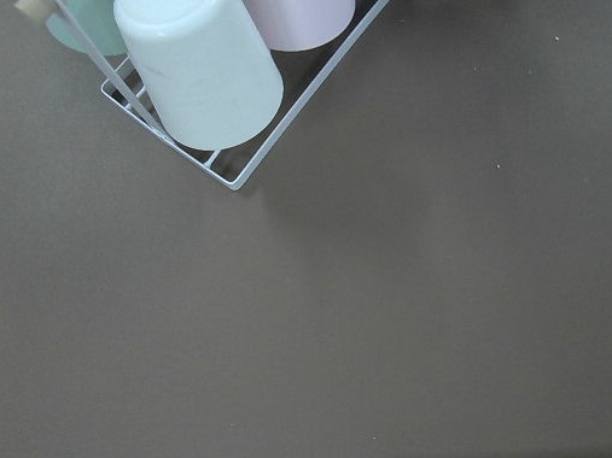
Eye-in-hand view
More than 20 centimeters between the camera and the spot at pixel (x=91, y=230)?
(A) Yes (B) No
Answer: (A) Yes
